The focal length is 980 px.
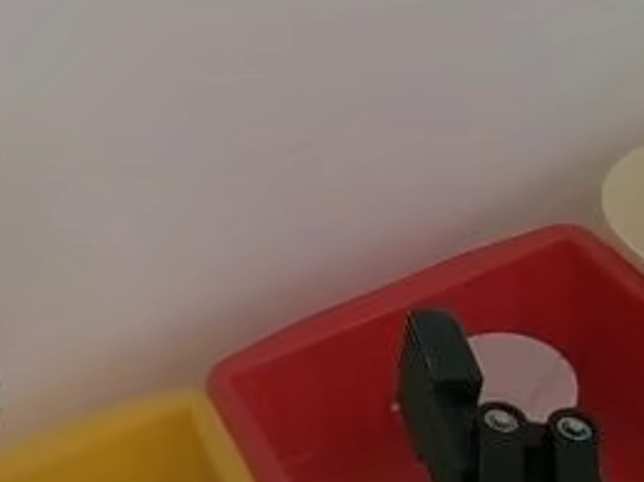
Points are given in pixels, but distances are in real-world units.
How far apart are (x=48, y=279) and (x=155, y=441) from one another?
0.079 meters

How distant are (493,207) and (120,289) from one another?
191mm

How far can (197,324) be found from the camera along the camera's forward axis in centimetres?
43.8

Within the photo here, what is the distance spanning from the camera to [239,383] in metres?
0.405

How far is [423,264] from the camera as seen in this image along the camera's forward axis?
0.489 meters

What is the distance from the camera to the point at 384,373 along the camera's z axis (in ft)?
1.455

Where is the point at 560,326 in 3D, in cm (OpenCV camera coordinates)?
(10.6, 3.9, 46.1)

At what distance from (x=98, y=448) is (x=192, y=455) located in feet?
0.125

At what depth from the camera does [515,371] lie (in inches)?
14.48

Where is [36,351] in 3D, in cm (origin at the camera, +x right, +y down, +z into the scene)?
(-12.1, 4.7, 40.4)

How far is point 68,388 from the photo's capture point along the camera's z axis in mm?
422

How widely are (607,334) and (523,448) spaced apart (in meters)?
0.299

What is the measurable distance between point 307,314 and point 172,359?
0.068m

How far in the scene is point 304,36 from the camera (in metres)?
0.390

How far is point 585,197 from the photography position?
1.701 feet

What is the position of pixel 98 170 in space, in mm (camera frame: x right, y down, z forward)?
(-87, -28, 374)

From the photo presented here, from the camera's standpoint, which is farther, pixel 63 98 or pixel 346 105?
pixel 346 105

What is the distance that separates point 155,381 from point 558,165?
0.223 m

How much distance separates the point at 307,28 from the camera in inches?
15.31

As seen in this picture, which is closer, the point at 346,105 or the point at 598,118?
the point at 346,105

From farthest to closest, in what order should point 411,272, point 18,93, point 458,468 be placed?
1. point 411,272
2. point 18,93
3. point 458,468

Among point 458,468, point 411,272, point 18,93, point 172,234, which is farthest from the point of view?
point 411,272

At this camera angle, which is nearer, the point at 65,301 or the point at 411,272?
the point at 65,301
